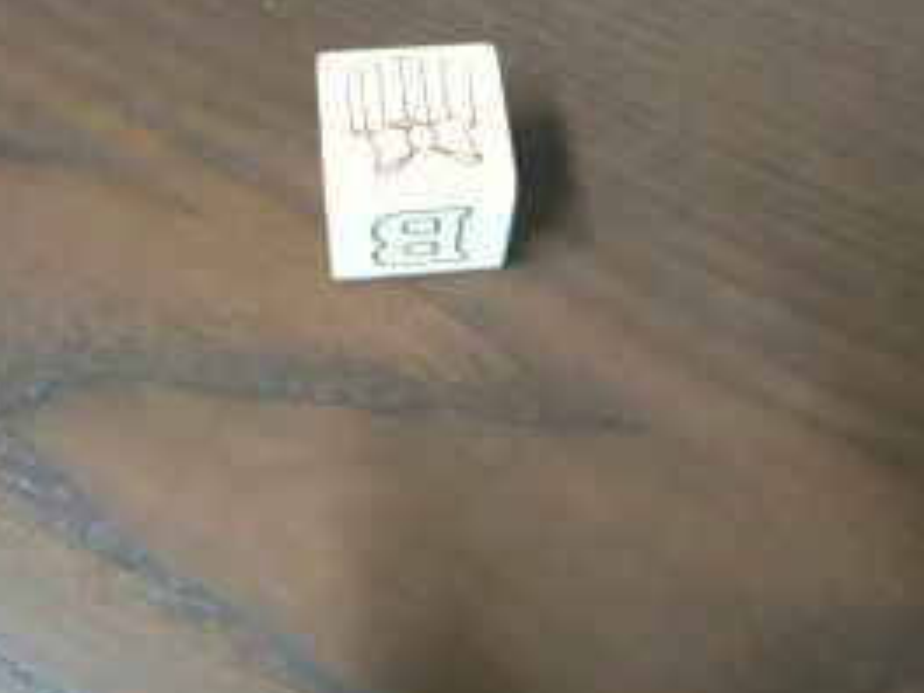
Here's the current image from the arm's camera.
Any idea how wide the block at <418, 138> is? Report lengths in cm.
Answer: 3.1
